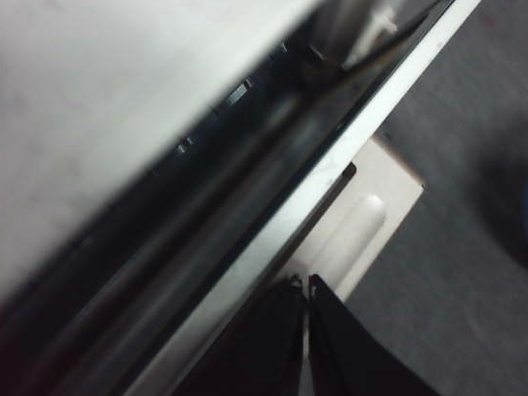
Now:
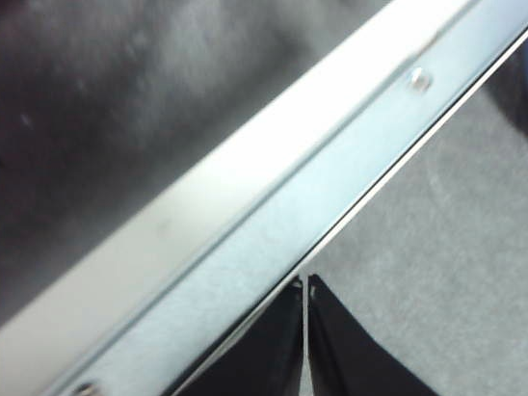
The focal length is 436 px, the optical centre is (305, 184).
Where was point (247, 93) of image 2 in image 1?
hidden
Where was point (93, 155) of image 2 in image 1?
hidden
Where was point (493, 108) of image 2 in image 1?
[506, 257]
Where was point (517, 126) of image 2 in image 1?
[526, 267]
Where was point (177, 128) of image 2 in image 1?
hidden
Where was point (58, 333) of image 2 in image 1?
out of view
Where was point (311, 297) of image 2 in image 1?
on the gripper
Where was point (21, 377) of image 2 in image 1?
out of view
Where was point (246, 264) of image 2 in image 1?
out of view
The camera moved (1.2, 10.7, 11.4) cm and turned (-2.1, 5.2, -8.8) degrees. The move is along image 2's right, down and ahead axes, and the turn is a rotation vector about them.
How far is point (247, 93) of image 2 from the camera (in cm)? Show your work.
Same point in image 1: hidden, so can't triangulate
Estimated depth: about 20.3 cm
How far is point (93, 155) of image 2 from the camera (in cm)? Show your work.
Same point in image 1: hidden, so can't triangulate
Estimated depth: about 18.0 cm
